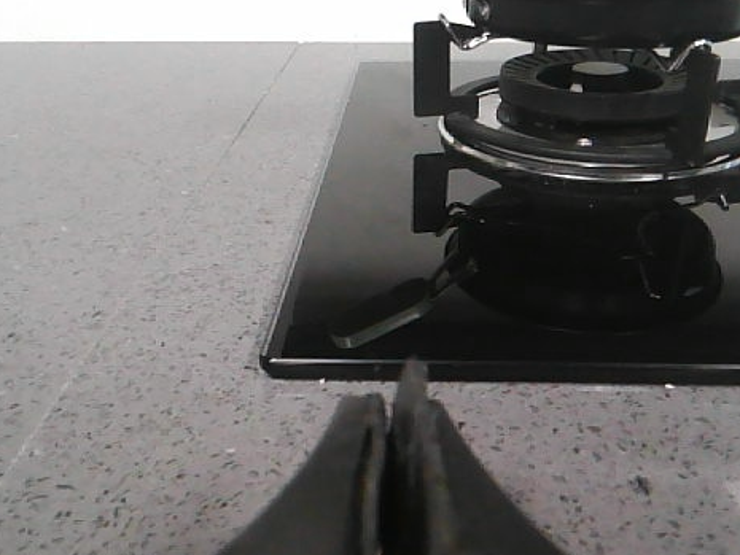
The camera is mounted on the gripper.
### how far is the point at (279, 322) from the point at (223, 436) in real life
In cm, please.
5.8 centimeters

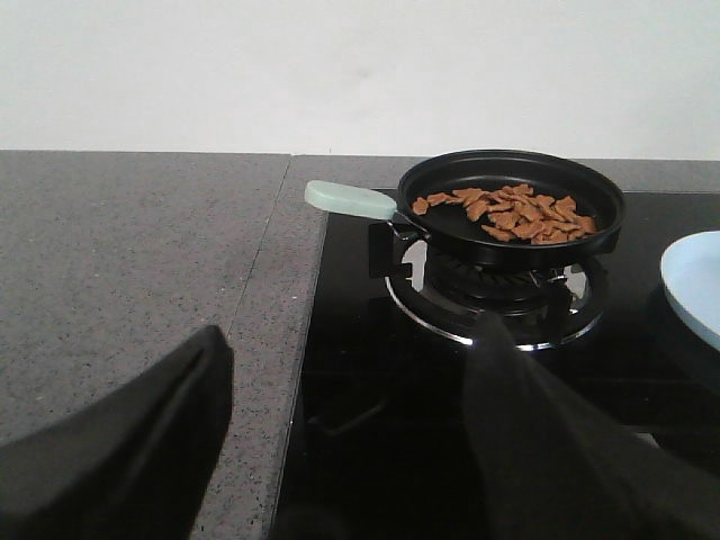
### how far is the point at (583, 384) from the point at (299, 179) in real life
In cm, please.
38.7 centimeters

